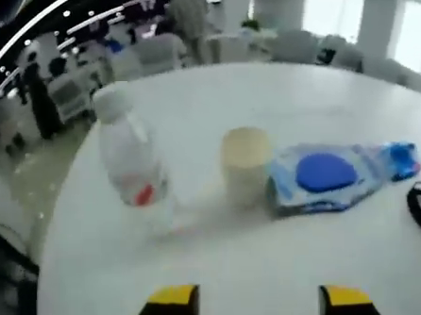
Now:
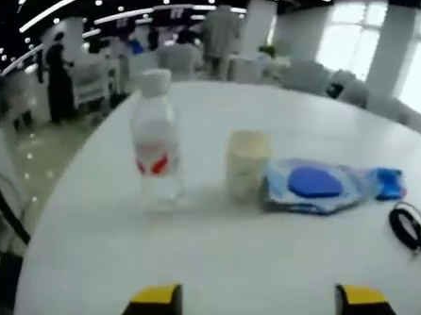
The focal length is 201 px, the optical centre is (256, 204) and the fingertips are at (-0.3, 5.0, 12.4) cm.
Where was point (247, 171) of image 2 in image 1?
[249, 179]
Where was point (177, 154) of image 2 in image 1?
[163, 177]
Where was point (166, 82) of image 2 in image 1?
[126, 99]
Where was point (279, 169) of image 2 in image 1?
[285, 161]
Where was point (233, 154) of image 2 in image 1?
[229, 165]
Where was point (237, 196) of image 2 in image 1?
[243, 204]
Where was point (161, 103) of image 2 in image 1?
[128, 125]
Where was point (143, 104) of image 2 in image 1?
[109, 131]
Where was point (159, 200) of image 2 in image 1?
[157, 225]
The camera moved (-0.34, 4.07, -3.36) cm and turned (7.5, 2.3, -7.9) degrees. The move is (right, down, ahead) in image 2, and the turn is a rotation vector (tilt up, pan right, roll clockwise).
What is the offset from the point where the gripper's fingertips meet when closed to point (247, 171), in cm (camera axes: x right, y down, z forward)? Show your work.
Match in image 1: (249, 179)
Lens distortion: small
Without the rotation = (249, 179) rotated by (-7.5, -2.3, 7.9) degrees = (243, 204)
Parallax in y = 204 - 171 = 33 px
Pixels from centre = 204 - 204 = 0 px
Depth = (focal length * move down - pixels from centre * move ahead) / parallax = (201 * 4.07 - 0 * (-3.36)) / 33 = (818.07 - 0) / 33 = 818.07 / 33 = 24.8 cm
Right of the camera = (x - centre x) * depth / focal length = (247 - 256) * 24.8 / 201 = -1.1 cm
Down from the camera = (y - centre y) * depth / focal length = (171 - 204) * 24.8 / 201 = -4.1 cm
From the fingertips = (right, down, depth) - fingertips = (-1.1, -4.1, 24.8) - (-0.3, 5.0, 12.4) = (-0.8, -9.1, 12.4) cm
If I closed now, would that point be between the fingertips? no
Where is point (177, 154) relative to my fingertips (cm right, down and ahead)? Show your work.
Match in image 1: (163, 177)
Lens distortion: small
Without the rotation = (163, 177) rotated by (-7.5, -2.3, 7.9) degrees = (157, 190)
Parallax in y = 190 - 154 = 36 px
Pixels from centre = 190 - 204 = -14 px
Depth = (focal length * move down - pixels from centre * move ahead) / parallax = (201 * 4.07 - (-14) * (-3.36)) / 36 = (818.07 - 47.04) / 36 = 771.03 / 36 = 21.4 cm
Right of the camera: about -9.0 cm
Down from the camera: about -5.8 cm
From the fingertips = (right, down, depth) - fingertips = (-9.0, -5.8, 21.4) - (-0.3, 5.0, 12.4) = (-8.7, -10.8, 9.0) cm
If I closed now, would that point be between the fingertips? no
